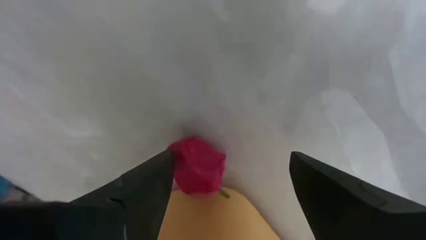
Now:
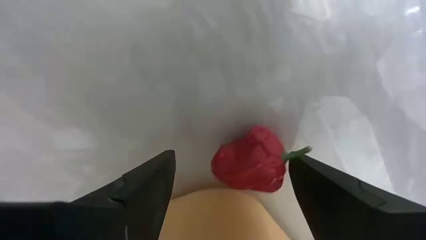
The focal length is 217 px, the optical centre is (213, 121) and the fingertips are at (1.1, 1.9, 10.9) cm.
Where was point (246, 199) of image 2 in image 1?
[238, 198]
